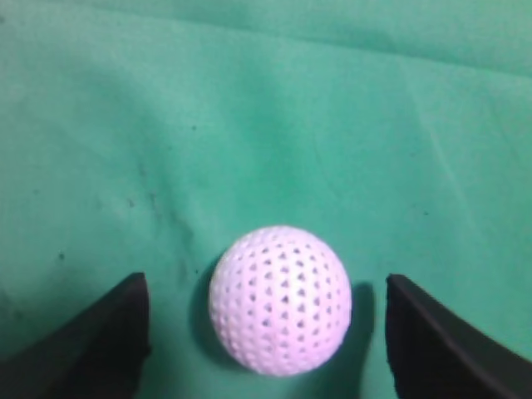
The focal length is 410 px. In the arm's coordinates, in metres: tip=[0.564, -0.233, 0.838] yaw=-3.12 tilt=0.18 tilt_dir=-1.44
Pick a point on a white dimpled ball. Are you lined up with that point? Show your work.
White dimpled ball: pixel (280, 300)
Spot straight below the gripper: (263, 270)
Error right in the picture: about 0.004 m
Error up in the picture: about 0.002 m
Picture right, in the arm's axes = (cos(yaw), sin(yaw)) = (cos(-3.12), sin(-3.12)) = (-1.000, -0.022)
Picture up, in the arm's axes = (-sin(yaw), cos(yaw)) = (0.022, -1.000)
Move = error right * picture right + error up * picture up = 0.004 * (-1.000, -0.022) + 0.002 * (0.022, -1.000) = (-0.004, -0.002) m
New position = tip + move = (0.564, -0.233) + (-0.004, -0.002) = (0.560, -0.235) m
Length of the move = sqrt((-0.004)^2 + (-0.002)^2) = 0.004 m
Lined up (within 0.02 m)? 0.004 < 0.02, so yes
